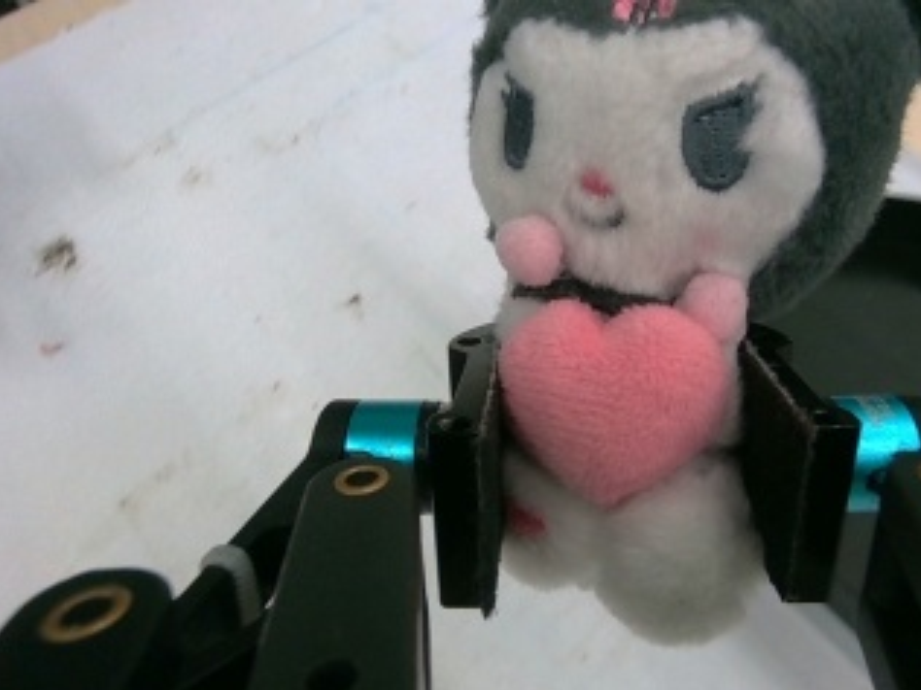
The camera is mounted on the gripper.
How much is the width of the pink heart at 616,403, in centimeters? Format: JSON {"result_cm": 2.8}
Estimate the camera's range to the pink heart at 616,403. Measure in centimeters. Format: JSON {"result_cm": 8.1}
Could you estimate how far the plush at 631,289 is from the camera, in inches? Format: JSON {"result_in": 3.4}
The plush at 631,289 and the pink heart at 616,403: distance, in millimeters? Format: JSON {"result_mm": 16}
